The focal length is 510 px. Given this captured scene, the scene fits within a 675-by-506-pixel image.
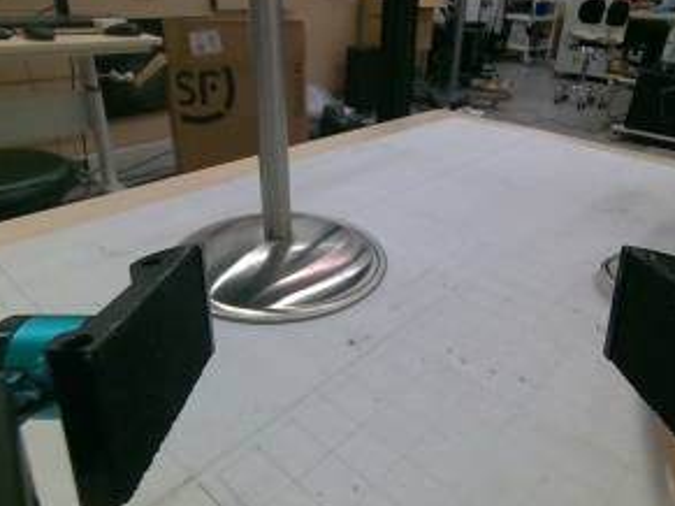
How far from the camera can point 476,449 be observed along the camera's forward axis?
0.708ft

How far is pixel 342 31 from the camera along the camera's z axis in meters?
3.323

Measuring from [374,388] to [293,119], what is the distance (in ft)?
6.329

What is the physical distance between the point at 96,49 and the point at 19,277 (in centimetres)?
128.7

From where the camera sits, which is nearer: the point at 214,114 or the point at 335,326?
the point at 335,326

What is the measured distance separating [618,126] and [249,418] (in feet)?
11.104

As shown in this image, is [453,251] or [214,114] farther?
[214,114]

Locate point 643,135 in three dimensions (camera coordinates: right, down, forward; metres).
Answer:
(1.844, -0.705, 2.922)

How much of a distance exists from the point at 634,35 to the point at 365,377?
14.281 ft

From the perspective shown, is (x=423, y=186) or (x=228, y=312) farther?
(x=423, y=186)

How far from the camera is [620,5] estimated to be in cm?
343.0

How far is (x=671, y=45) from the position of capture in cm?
299.8

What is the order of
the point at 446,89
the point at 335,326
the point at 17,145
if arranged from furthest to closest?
the point at 446,89 → the point at 17,145 → the point at 335,326

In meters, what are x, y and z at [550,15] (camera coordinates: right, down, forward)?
(2.005, -2.233, 4.582)

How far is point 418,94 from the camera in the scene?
3.582 meters

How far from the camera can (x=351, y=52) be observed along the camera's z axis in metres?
3.222

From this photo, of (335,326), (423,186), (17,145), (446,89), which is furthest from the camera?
(446,89)

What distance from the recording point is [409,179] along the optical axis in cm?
50.0

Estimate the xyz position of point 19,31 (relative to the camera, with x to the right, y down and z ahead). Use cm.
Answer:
(-92.7, -64.8, 149.4)

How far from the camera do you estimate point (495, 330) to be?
0.942 ft

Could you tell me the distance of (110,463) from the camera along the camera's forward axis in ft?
0.218

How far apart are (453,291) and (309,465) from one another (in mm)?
156

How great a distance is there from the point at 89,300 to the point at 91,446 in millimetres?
273
